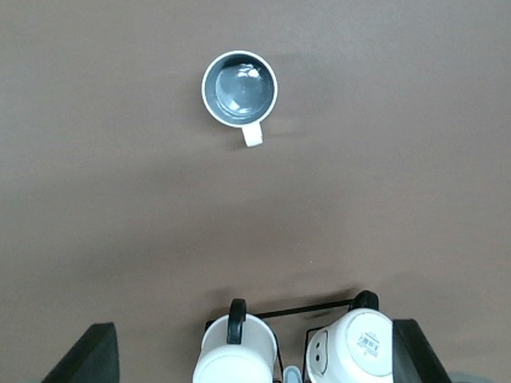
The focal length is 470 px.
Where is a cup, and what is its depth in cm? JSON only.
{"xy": [233, 371], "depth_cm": 49.1}
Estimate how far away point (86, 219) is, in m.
0.618
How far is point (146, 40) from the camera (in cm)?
58.6
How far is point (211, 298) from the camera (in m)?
0.639
